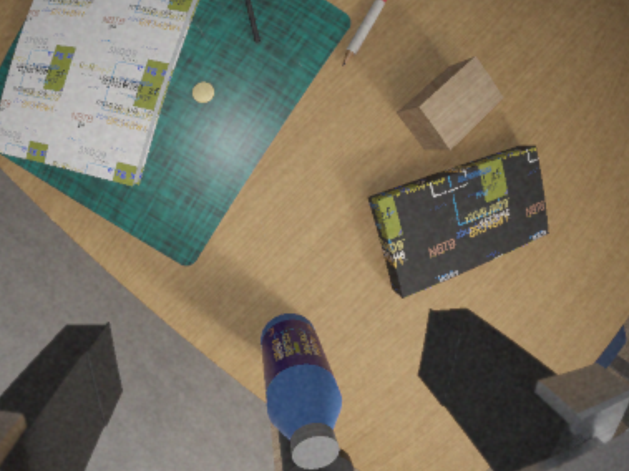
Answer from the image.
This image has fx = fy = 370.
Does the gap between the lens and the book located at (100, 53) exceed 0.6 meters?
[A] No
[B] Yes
A
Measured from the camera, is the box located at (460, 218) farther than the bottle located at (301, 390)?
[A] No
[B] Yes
B
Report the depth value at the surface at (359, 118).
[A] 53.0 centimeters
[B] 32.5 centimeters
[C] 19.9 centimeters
B
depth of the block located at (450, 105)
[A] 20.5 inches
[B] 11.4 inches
B
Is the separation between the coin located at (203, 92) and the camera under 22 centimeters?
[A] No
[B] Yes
A
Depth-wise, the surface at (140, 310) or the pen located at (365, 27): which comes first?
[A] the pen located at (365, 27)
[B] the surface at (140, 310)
A
